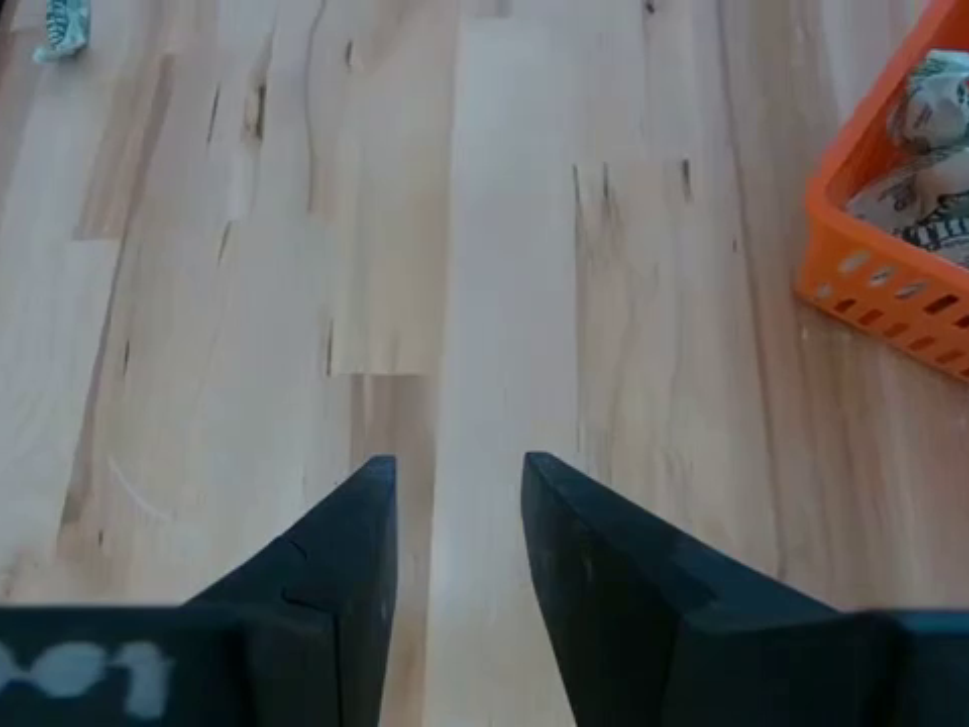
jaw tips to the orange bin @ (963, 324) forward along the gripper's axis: 5 cm
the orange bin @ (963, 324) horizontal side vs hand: right
